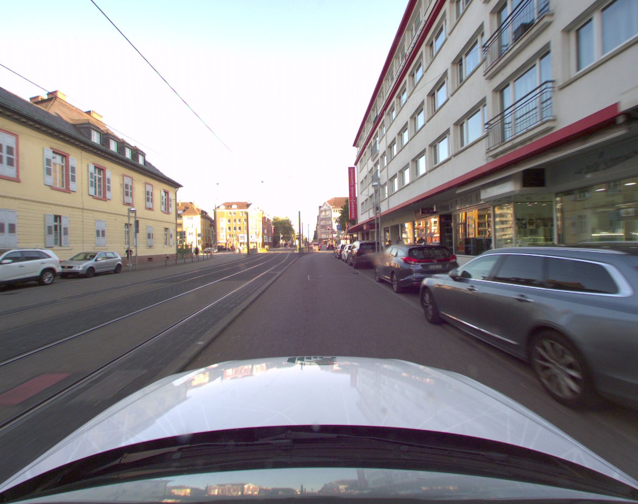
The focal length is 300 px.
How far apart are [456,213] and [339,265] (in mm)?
8664

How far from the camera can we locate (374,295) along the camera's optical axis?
8999 millimetres

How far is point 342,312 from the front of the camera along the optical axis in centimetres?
675

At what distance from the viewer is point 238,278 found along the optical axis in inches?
518

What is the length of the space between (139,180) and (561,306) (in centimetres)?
3239

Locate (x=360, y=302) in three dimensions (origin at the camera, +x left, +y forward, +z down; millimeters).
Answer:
(-1068, 7859, 1287)

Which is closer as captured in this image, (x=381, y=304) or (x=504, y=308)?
(x=504, y=308)

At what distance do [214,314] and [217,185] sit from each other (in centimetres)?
1507

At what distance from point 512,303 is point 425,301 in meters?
2.63

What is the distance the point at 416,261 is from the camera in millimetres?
8402

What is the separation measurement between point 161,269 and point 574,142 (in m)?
24.1

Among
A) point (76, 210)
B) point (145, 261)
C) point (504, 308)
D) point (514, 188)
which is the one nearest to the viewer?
point (504, 308)

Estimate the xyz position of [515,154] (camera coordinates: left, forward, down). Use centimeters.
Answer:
(-479, 744, -236)

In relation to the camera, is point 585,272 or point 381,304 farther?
point 381,304

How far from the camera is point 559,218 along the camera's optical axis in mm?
8485

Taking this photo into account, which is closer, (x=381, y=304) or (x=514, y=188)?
(x=381, y=304)

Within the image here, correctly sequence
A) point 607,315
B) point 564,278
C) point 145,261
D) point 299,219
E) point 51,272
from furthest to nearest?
point 299,219, point 145,261, point 51,272, point 564,278, point 607,315

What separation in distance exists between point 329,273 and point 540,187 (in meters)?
9.74

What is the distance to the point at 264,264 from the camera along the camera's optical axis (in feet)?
76.4

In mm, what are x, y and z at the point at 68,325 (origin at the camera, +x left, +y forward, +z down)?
(4766, 5574, 1378)

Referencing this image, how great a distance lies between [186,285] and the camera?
1133cm

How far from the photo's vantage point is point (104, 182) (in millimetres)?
22986

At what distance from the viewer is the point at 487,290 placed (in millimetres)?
3989
